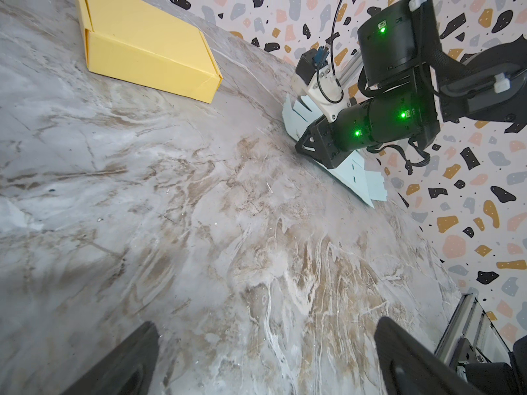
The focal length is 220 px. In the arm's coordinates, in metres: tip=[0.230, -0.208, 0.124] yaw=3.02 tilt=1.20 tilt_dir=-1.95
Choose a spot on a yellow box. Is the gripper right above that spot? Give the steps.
Yellow box: pixel (145, 48)
Going straight down, the gripper lands at: (180, 362)
Error right in the picture ≈ -0.114 m
Error up in the picture ≈ 0.271 m
Picture right, in the arm's axes = (cos(yaw), sin(yaw)) = (cos(3.02), sin(3.02)) = (-0.993, 0.121)
Picture up, in the arm's axes = (-sin(yaw), cos(yaw)) = (-0.121, -0.993)
Move = error right × picture right + error up × picture up = -0.114 × (-0.993, 0.121) + 0.271 × (-0.121, -0.993) = (0.080, -0.283) m
Target = tip + move = (0.230, -0.208) + (0.080, -0.283) = (0.310, -0.491) m
Distance to move = √(0.080² + (-0.283)²) = 0.294 m
Lined up (within 0.02 m)? 0.294 ≥ 0.02, so no
